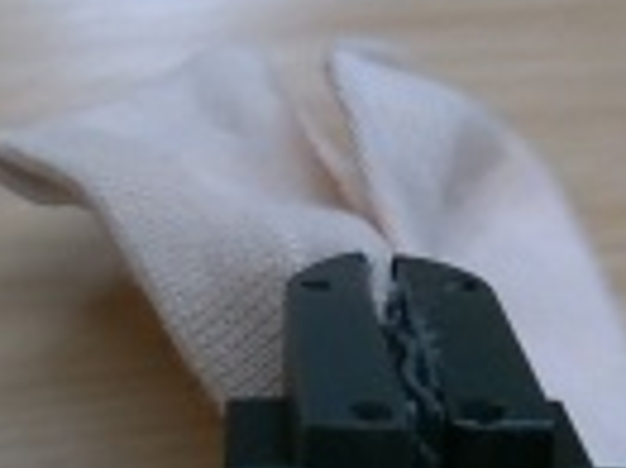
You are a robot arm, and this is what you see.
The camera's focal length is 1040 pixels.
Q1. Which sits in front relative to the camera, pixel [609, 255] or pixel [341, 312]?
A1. pixel [341, 312]

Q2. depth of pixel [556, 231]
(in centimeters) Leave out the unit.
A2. 18.4

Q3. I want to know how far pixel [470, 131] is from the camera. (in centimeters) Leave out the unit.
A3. 18.4

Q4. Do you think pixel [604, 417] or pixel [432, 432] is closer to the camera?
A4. pixel [432, 432]

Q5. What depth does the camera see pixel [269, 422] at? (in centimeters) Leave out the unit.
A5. 9.5

